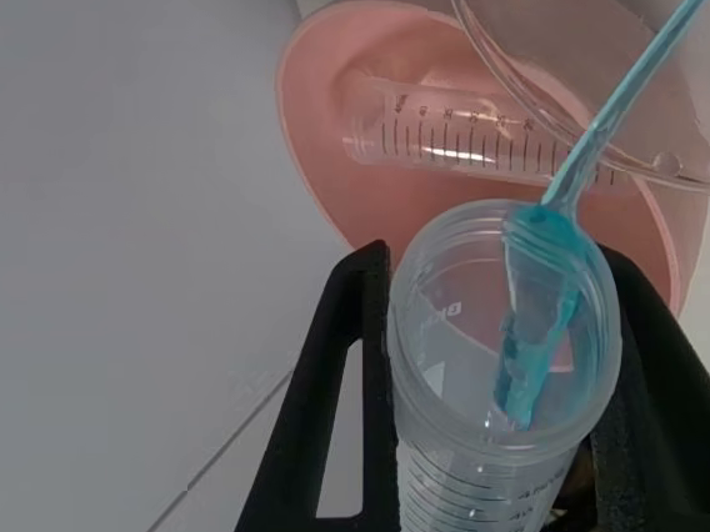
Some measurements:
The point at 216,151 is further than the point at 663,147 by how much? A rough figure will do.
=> Something like 15 cm.
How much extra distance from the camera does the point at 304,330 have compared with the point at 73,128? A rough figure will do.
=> Close to 16 cm.
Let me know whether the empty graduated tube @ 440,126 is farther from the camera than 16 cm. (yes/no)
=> yes
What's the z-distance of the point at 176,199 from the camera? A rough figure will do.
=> About 35 cm.
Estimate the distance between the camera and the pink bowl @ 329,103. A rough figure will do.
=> 30 cm from the camera.
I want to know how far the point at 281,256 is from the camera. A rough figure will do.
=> Its depth is about 42 cm.
